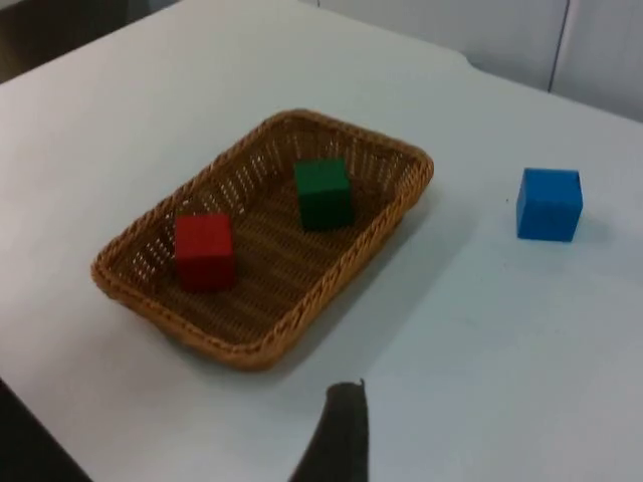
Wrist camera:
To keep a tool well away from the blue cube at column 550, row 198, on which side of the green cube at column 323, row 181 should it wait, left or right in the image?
left
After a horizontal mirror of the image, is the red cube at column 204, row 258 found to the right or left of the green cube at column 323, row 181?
right
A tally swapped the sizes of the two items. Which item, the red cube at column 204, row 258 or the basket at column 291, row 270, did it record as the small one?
the basket
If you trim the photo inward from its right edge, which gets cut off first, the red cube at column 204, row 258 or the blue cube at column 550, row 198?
the blue cube
